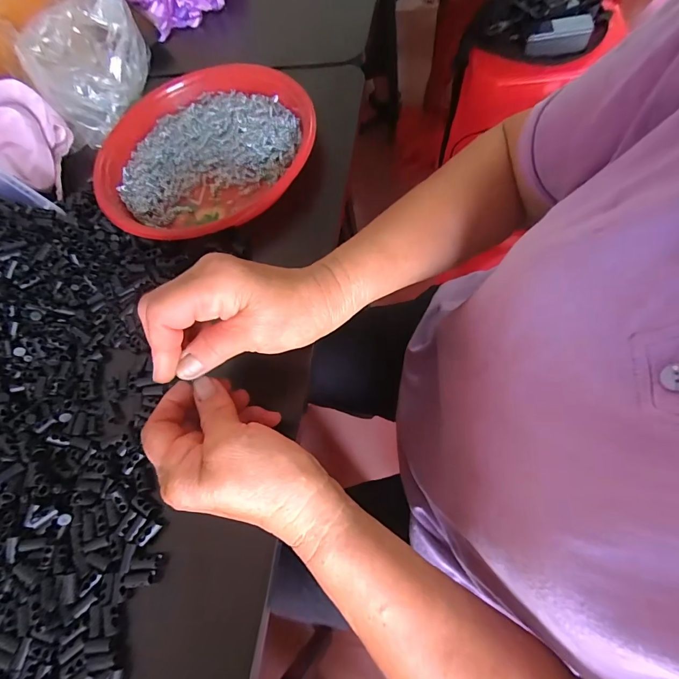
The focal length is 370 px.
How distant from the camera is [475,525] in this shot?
264 mm

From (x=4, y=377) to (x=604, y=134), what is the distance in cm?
48.3

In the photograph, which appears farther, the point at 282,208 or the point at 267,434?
the point at 282,208

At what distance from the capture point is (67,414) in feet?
1.012

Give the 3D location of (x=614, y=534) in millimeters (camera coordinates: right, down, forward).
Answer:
(120, 85, 162)

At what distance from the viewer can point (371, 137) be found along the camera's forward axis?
1.484 m

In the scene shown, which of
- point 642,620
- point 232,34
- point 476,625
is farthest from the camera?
point 232,34

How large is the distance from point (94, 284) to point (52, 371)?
8.6 centimetres

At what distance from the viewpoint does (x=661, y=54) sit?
0.190m

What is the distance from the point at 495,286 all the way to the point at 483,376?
66mm

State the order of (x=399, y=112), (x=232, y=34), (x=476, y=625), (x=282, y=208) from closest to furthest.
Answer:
(x=476, y=625) < (x=282, y=208) < (x=232, y=34) < (x=399, y=112)

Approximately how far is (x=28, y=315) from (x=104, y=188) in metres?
0.144

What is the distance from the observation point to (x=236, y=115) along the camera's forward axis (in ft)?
1.349

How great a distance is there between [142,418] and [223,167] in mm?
269

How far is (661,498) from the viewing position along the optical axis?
0.154 metres

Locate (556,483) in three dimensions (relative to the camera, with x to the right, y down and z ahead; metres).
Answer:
(0.111, 0.073, 0.190)

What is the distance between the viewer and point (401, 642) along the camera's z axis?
0.212m

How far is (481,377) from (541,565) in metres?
0.124

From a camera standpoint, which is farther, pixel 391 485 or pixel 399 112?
pixel 399 112

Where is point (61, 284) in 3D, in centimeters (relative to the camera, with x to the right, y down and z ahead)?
(-25.6, -5.0, 34.4)

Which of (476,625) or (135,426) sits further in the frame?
(135,426)

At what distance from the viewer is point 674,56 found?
0.183m

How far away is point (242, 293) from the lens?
0.700 ft
